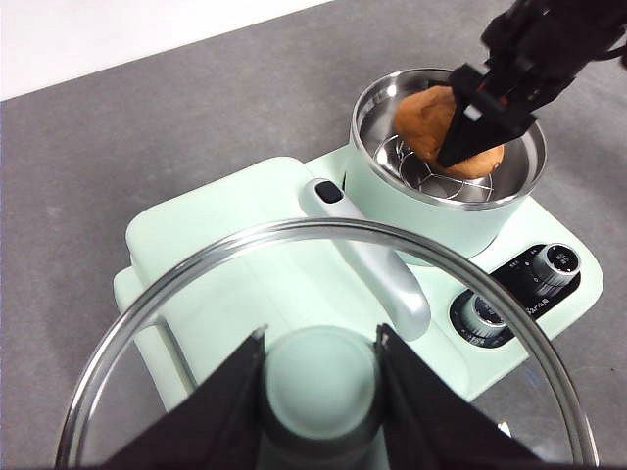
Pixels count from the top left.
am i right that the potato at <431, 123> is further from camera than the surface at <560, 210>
No.
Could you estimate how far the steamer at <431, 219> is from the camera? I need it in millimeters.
It's about 337 mm away.
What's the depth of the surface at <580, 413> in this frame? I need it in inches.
I'd estimate 5.4 in.
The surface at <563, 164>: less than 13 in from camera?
No.
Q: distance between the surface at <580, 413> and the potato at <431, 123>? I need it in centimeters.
Close to 27.2 cm.
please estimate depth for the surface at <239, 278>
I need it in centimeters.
Close to 33.6 cm.
